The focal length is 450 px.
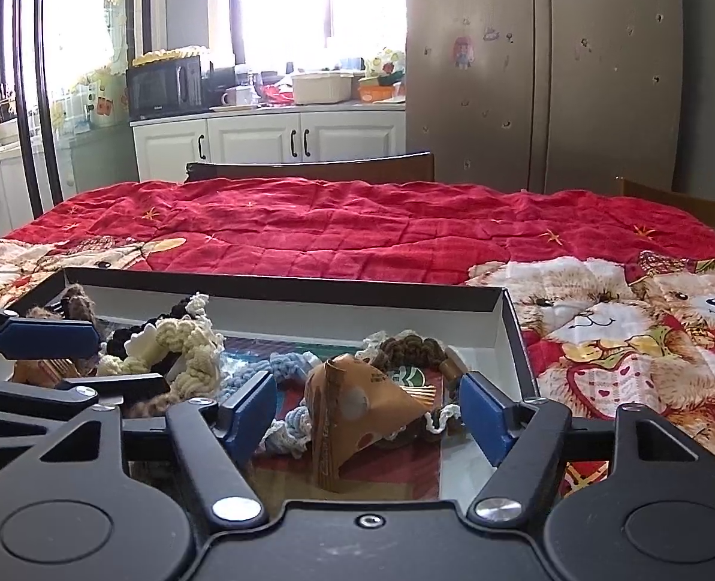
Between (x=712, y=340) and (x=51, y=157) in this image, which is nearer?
(x=712, y=340)

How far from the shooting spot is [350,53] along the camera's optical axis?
1904mm

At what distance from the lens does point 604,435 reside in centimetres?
8.1

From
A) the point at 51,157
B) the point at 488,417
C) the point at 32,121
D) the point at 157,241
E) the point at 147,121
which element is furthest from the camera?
the point at 147,121

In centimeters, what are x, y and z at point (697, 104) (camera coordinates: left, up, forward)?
(-107.7, 57.8, 101.9)

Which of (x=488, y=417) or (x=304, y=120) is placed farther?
(x=304, y=120)

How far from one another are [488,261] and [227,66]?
6.493 ft

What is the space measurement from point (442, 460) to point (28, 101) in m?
2.017

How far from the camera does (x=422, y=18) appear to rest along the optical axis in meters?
1.135

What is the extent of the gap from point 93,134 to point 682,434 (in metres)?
2.294

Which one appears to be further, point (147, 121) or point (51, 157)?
point (147, 121)

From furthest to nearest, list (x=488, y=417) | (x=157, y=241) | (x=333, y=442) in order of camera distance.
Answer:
(x=157, y=241)
(x=333, y=442)
(x=488, y=417)

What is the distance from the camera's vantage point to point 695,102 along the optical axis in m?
1.025

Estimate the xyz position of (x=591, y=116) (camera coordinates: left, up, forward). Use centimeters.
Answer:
(-70.6, 52.1, 114.5)

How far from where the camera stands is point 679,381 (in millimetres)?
208

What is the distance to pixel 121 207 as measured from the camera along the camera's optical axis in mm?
543

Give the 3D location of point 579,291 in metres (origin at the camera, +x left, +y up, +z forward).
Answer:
(-0.167, -0.002, 0.309)

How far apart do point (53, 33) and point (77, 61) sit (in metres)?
0.211

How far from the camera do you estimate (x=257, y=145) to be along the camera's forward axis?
5.862 ft

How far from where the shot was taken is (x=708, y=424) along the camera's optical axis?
0.174 m

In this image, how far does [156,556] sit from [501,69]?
1.379 meters

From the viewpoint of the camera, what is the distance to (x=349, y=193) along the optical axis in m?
0.551

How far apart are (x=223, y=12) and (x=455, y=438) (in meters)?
2.425
